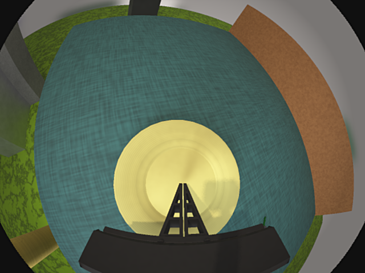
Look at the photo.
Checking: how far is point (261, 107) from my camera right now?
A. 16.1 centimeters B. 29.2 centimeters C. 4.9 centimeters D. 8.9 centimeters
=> B
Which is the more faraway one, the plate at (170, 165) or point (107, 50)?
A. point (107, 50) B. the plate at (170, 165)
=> A
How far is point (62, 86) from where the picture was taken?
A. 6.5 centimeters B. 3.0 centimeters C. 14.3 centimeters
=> C
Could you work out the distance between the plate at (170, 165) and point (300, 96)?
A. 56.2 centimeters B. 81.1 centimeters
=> A
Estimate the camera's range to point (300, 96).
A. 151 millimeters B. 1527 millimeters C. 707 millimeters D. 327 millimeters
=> D
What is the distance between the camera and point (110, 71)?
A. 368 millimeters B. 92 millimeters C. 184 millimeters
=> C
